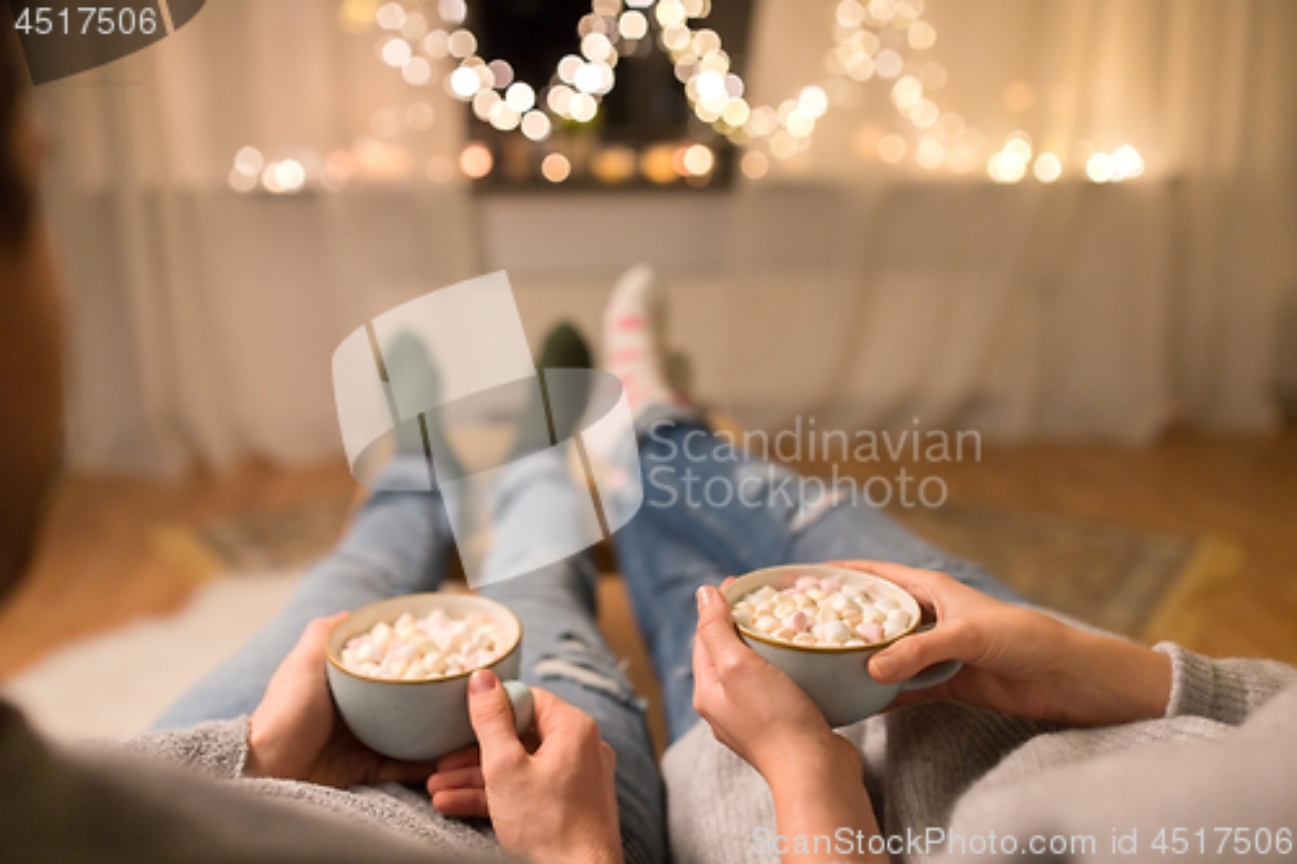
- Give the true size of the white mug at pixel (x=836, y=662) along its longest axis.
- 0.13 meters.
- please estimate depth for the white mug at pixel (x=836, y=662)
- 0.60 meters.
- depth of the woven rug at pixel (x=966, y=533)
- 2.03 meters.
